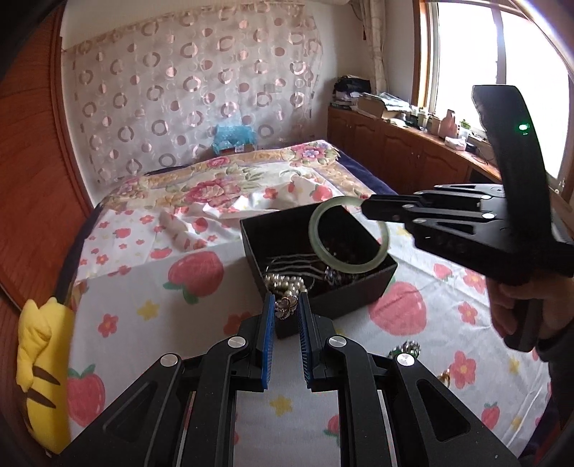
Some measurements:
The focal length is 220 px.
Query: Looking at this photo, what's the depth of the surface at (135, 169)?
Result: 1.57 metres
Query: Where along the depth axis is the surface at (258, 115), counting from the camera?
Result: 1.75 metres
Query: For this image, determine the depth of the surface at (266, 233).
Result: 0.26 metres
